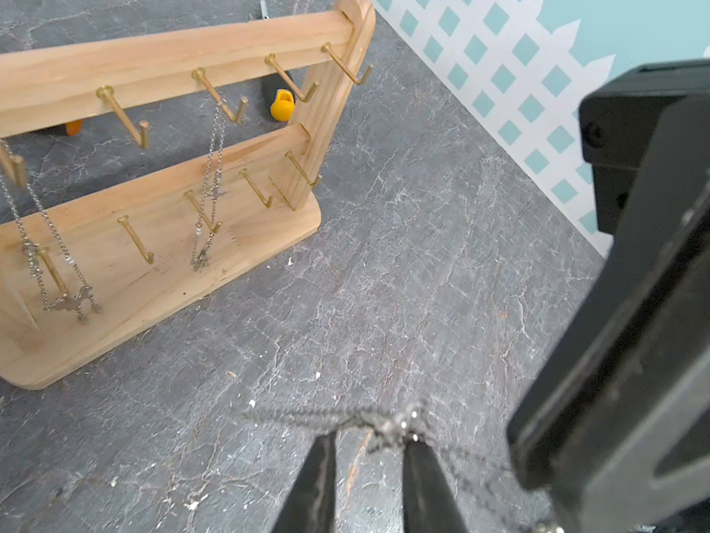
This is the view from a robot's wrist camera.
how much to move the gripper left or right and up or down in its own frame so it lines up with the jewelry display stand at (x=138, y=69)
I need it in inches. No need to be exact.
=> Left: 4 in / up: 3 in.
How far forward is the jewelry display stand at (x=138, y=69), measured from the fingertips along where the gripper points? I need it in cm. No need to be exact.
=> 11 cm.
